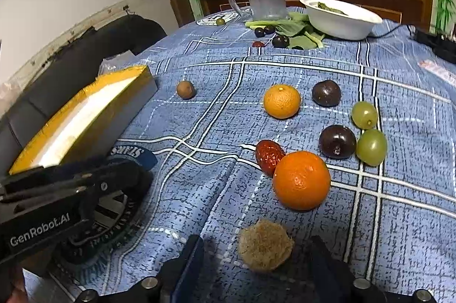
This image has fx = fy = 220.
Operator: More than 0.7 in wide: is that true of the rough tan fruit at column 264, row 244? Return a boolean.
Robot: true
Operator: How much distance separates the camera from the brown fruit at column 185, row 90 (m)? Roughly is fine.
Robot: About 0.24 m.
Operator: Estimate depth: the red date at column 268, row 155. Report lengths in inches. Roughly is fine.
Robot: 6 in from the camera.
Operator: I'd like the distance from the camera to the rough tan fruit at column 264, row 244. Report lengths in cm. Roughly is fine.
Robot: It's 11 cm away.
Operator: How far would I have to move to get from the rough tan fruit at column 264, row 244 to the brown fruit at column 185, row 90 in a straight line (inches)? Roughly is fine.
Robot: I get 8 in.
